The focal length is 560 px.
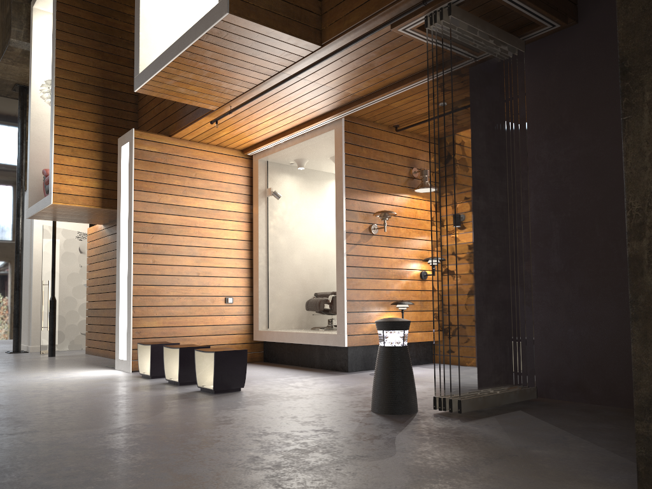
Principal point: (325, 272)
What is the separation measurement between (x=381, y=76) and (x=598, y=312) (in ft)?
9.85

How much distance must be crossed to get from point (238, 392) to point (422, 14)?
3.57 meters

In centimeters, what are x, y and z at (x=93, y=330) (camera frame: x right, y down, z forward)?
(-402, 100, 977)

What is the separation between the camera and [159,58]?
5403mm

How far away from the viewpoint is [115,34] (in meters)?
8.29

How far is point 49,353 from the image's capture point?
9.51 metres

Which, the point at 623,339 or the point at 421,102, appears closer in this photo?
the point at 623,339

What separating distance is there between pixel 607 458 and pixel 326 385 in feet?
10.3

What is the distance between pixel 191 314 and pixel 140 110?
3.21m

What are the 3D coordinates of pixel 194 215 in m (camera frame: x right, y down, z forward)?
(-1.78, -0.77, 7.64)

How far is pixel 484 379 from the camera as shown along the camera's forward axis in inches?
163

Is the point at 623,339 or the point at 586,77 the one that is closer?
the point at 623,339

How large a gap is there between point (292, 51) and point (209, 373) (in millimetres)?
3103

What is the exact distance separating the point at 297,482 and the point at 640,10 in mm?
2461

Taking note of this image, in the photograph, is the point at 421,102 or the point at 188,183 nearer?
the point at 421,102

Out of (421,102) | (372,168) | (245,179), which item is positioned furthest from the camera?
(245,179)

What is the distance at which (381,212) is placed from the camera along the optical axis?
6.61m

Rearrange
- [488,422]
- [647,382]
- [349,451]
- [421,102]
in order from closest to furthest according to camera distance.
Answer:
[647,382] → [349,451] → [488,422] → [421,102]

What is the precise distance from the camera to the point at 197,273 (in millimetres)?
7625

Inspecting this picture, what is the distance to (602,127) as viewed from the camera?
4411 mm

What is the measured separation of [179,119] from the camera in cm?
726

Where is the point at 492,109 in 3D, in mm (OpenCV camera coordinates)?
(1296, -1268, 4390)

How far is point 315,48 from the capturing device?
4.99m
